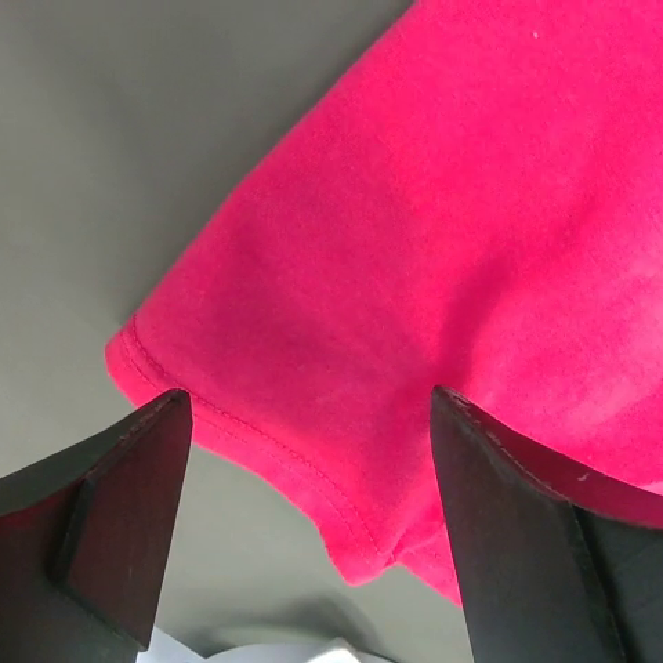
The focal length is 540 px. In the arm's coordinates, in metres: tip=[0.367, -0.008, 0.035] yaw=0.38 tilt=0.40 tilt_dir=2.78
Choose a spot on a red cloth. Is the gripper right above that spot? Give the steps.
Red cloth: pixel (497, 220)
Going straight down, the gripper lands at: (321, 373)
Gap right in the image ≈ 0.041 m
Gap up in the image ≈ 0.051 m
Image right, in the arm's axes = (cos(yaw), sin(yaw)) = (cos(0.38), sin(0.38)) = (0.929, 0.371)
Image up, in the arm's axes = (-sin(yaw), cos(yaw)) = (-0.371, 0.929)
Move = gap right * image right + gap up * image up = 0.041 * (0.929, 0.371) + 0.051 * (-0.371, 0.929) = (0.019, 0.063) m
Goal = tip + move = (0.367, -0.008) + (0.019, 0.063) = (0.386, 0.055) m
Length of the move = sqrt(0.019^2 + 0.063^2) = 0.066 m
Lined up (within 0.02 m)? 0.066 >= 0.02, so no
